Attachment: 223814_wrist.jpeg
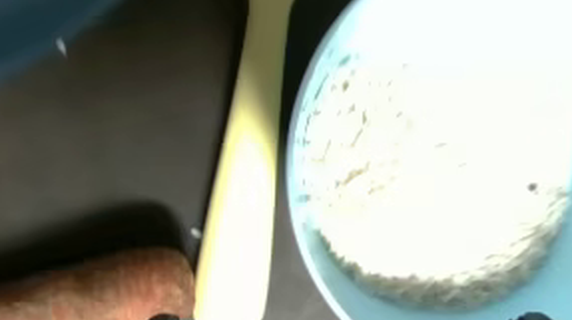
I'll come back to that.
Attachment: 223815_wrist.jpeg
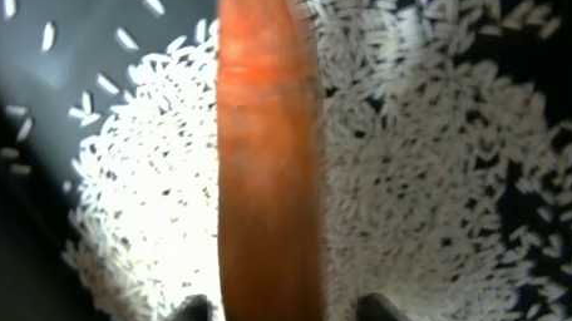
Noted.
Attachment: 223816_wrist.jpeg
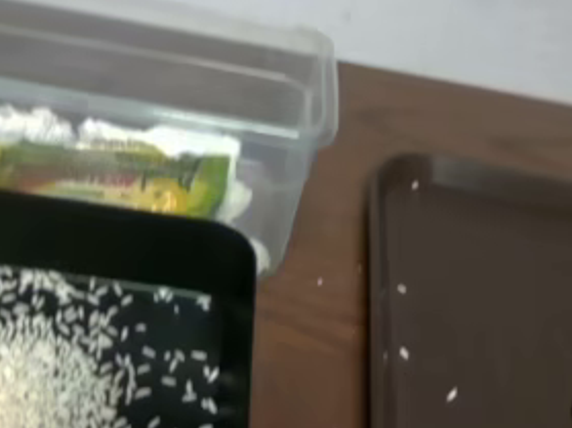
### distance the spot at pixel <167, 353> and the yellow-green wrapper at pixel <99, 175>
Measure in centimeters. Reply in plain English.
I get 8.8 centimetres.

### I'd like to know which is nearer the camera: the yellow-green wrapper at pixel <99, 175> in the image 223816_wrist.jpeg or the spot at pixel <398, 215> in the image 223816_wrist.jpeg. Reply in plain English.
Going with the yellow-green wrapper at pixel <99, 175> in the image 223816_wrist.jpeg.

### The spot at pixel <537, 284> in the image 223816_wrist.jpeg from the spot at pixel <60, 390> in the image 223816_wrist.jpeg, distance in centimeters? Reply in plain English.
I get 26.9 centimetres.

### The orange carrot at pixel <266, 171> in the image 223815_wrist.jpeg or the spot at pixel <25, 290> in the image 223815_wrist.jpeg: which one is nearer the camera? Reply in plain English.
Looks like the orange carrot at pixel <266, 171> in the image 223815_wrist.jpeg.

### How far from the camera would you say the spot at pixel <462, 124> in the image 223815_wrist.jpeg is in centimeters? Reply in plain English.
The camera is 12.3 centimetres from the spot at pixel <462, 124> in the image 223815_wrist.jpeg.

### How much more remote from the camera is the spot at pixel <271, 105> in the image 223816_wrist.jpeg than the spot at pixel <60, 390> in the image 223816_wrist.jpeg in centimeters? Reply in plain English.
The spot at pixel <271, 105> in the image 223816_wrist.jpeg sits 13.6 centimetres further back.

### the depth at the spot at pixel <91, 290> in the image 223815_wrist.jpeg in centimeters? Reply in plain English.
The spot at pixel <91, 290> in the image 223815_wrist.jpeg sits about 13.0 centimetres away.

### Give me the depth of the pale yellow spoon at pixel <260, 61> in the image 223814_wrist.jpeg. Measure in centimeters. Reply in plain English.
That's 19.3 centimetres.

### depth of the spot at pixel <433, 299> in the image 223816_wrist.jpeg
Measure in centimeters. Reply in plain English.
Maybe 36.6 centimetres.

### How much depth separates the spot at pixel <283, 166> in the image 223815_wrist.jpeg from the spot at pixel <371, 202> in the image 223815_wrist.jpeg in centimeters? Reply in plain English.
Looks like 3.5 centimetres.

